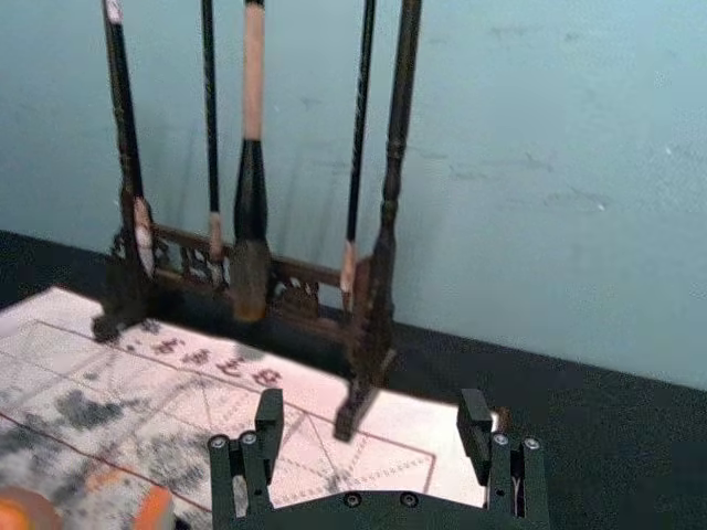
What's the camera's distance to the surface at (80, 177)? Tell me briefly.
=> I'd say 55.8 cm.
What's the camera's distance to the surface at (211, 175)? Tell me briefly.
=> I'd say 32.9 cm.
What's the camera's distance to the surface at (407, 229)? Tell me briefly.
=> I'd say 43.2 cm.
